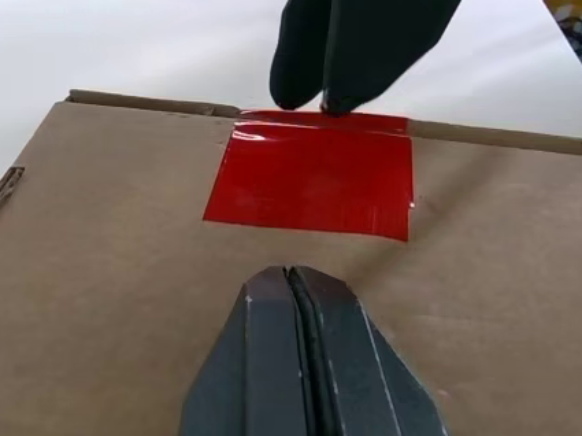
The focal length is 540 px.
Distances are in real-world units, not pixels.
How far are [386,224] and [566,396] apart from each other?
0.154ft

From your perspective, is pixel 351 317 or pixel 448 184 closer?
pixel 351 317

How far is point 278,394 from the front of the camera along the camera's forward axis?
0.195 feet

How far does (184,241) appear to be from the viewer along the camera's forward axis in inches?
4.50

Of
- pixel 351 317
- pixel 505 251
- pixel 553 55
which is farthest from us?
pixel 553 55

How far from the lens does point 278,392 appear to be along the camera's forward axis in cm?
6.0

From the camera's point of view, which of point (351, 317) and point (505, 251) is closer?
point (351, 317)

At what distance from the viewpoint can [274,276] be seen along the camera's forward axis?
90 millimetres

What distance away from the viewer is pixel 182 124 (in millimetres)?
141

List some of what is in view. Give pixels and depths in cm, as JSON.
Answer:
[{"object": "tape", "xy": [311, 177], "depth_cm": 12.6}]

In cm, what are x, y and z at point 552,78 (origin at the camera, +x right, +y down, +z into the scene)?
(12.9, -6.9, 28.0)

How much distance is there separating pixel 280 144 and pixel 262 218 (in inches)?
0.90

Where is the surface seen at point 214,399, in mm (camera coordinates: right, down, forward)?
(-9, 21, 61)

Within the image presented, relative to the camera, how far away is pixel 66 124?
0.145 meters

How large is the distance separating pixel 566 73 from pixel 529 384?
0.769ft

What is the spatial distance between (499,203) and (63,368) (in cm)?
9.7

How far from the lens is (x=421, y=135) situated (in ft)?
0.442

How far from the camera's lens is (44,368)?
92 millimetres
